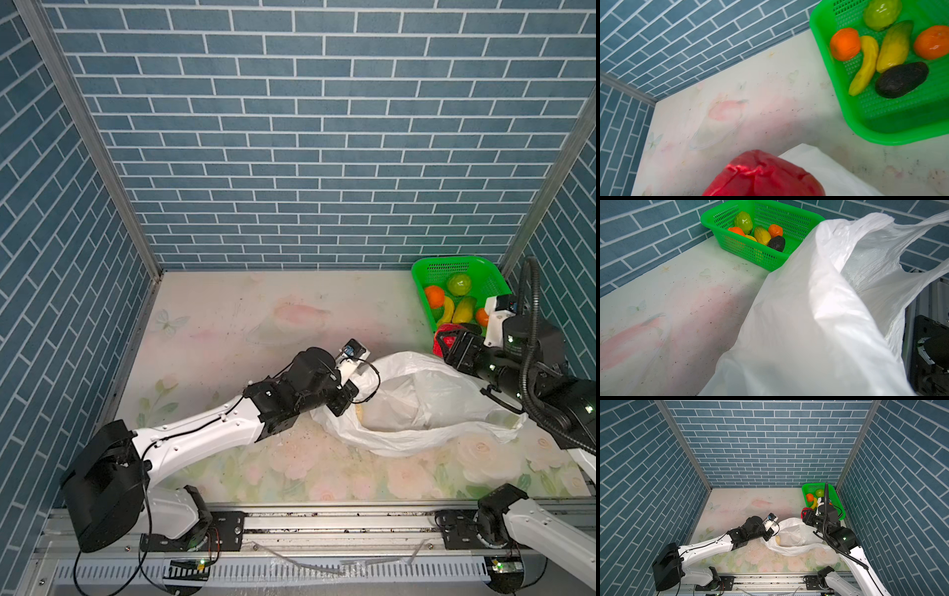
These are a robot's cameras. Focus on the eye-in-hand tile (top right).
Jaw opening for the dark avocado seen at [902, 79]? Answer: 5 centimetres
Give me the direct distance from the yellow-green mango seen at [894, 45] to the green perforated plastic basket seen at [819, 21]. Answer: 18 centimetres
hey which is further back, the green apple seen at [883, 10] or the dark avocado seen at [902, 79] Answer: The green apple
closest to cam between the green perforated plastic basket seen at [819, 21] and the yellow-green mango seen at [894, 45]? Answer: The yellow-green mango
